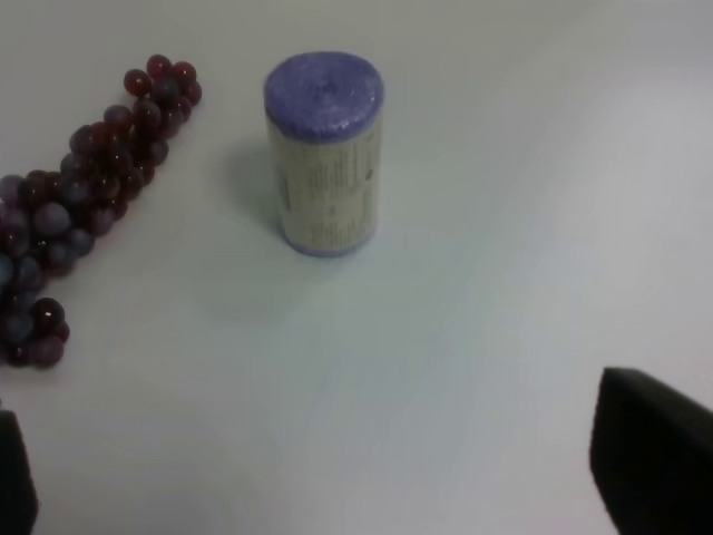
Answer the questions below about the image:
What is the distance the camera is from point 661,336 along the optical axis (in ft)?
1.325

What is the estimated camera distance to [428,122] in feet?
1.627

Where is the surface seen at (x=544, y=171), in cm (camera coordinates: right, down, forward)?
(12.4, -7.6, 47.2)

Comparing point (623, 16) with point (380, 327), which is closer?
point (380, 327)

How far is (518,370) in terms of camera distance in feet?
1.279

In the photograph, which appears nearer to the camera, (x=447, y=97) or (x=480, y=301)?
(x=480, y=301)

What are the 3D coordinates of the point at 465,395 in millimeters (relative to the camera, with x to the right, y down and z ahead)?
(57, 63, 381)

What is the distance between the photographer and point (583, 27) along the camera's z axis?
21.93 inches

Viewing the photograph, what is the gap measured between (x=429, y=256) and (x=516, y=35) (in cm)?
23.1

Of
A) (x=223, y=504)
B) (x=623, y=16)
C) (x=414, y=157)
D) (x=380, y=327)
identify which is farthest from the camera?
(x=623, y=16)

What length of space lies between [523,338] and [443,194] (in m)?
0.116

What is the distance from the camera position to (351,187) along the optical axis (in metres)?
0.375

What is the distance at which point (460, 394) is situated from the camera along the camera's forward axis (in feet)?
1.252

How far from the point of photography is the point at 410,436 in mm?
368

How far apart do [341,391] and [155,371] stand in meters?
0.105

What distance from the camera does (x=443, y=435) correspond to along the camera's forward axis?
36.8 centimetres

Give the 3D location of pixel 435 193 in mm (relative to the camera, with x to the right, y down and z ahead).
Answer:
(48, -59, 460)

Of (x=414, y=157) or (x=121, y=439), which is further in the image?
(x=414, y=157)

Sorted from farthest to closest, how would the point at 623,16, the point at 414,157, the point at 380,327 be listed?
the point at 623,16, the point at 414,157, the point at 380,327

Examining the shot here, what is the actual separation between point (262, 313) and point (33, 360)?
124 millimetres

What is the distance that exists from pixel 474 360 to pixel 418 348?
33mm

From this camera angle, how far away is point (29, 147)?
476 millimetres

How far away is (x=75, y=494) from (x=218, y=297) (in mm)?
131
